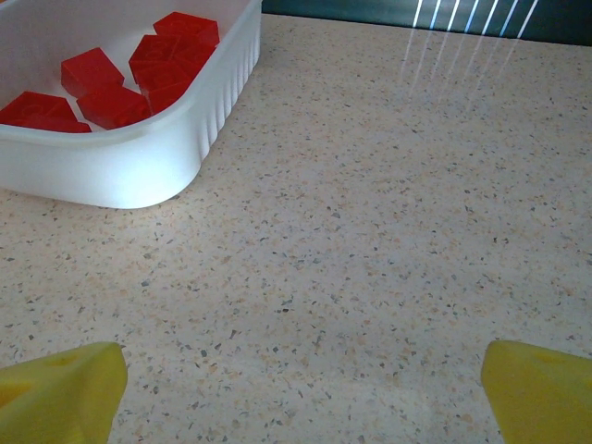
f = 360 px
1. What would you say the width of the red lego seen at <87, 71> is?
Close to 4.1 centimetres.
